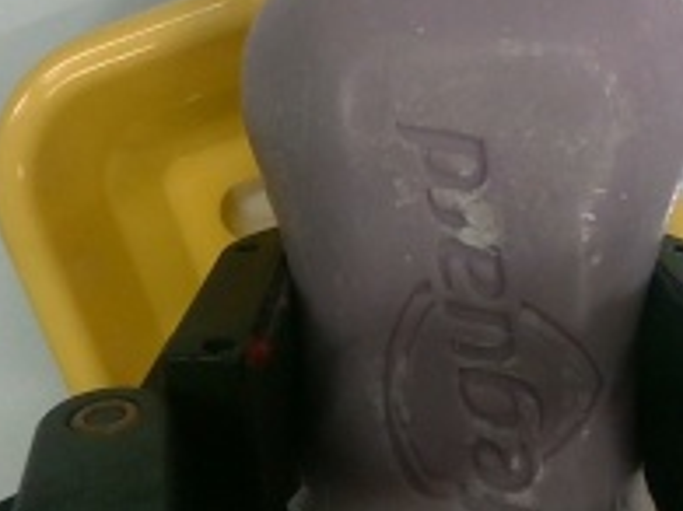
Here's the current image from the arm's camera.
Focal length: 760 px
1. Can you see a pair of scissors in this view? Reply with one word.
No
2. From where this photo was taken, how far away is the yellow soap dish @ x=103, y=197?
approx. 128 millimetres
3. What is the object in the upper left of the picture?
It is a glossy yellow plastic dish with a rounded corner.
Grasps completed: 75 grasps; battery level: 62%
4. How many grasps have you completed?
I have completed 75 grasps.
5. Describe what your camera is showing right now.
A pale purple bar with raised cursive lettering sits between two dark gripper fingers, filling much of the view. Behind it is a glossy yellow dish with rounded corners, resting on a pale surface.
